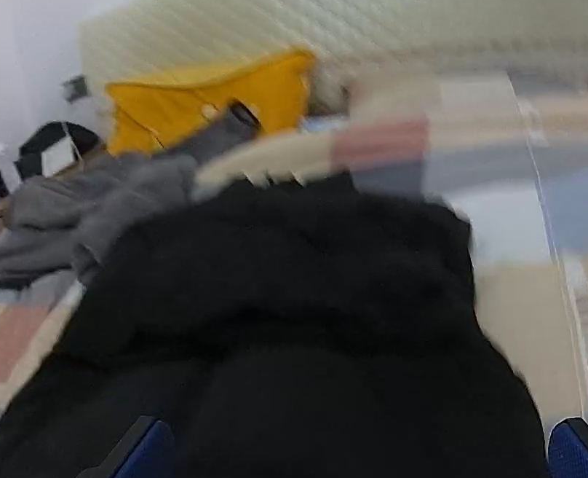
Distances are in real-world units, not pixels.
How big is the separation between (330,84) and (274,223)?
0.851 metres

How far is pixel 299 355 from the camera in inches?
14.45

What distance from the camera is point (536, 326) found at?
400mm

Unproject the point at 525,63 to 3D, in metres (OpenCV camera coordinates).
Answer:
(0.599, -0.493, 1.026)

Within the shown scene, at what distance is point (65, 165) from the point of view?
1397 mm

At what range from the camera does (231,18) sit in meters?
1.171

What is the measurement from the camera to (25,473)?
0.312 meters

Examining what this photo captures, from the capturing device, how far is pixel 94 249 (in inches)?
25.74

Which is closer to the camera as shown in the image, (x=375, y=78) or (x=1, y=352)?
(x=1, y=352)

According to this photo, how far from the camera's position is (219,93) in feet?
3.783

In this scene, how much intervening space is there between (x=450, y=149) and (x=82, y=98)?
1385 mm

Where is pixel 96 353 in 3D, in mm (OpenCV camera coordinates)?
(-222, 119, 449)

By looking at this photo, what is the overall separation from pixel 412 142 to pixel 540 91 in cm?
35.7

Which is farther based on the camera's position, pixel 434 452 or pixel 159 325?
pixel 159 325

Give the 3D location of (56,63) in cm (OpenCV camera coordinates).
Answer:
(-93.0, -69.1, 145.8)

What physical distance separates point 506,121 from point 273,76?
58.4cm

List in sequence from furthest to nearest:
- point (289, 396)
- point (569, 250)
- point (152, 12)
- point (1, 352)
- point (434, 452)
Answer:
point (152, 12)
point (1, 352)
point (569, 250)
point (289, 396)
point (434, 452)

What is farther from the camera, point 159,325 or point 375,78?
point 375,78

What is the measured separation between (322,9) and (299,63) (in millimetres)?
182

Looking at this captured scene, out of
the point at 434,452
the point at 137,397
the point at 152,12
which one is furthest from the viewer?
the point at 152,12

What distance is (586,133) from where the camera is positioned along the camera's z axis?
2.277 ft

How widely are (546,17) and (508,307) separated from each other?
949 millimetres

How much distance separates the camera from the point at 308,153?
838mm
